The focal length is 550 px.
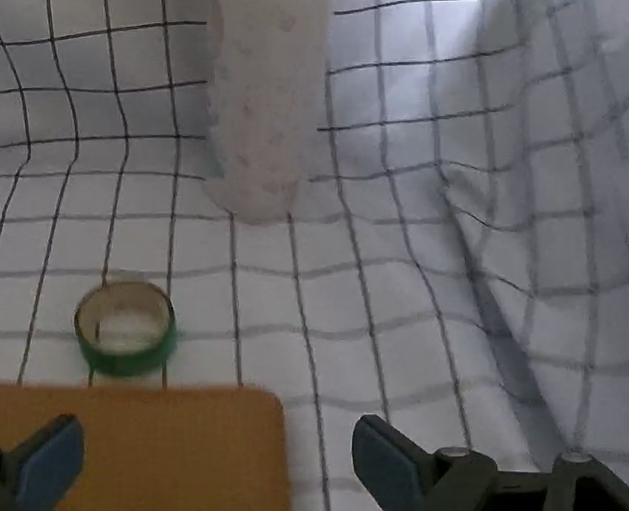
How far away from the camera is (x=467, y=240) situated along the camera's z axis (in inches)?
11.88

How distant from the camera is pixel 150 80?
0.994ft

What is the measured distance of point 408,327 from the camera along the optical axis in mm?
266

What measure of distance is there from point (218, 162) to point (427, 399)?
16.6cm

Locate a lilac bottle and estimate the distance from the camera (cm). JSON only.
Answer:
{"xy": [268, 51], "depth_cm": 23.7}

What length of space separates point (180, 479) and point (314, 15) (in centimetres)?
19.8

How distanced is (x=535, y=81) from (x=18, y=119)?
0.314 m

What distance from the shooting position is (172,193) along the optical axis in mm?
317

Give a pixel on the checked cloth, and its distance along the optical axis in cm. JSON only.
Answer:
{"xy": [505, 319], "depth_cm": 26.7}

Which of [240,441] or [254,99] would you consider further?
[254,99]

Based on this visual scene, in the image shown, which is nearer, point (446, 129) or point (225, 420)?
point (225, 420)

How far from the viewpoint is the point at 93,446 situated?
0.188 m

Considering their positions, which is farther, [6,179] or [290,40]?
[6,179]

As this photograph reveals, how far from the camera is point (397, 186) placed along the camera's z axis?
336 millimetres

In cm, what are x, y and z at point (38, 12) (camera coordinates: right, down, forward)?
(-15.0, -14.2, 26.3)

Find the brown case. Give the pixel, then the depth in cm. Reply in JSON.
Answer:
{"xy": [163, 467], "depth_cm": 18.7}

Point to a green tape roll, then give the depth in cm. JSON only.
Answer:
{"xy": [126, 332], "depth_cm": 24.8}

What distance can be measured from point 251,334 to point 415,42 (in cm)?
19.3

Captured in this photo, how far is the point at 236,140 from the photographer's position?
276 millimetres

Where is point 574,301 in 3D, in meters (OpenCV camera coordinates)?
(0.130, 0.021, 0.252)

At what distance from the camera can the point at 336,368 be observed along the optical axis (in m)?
0.251
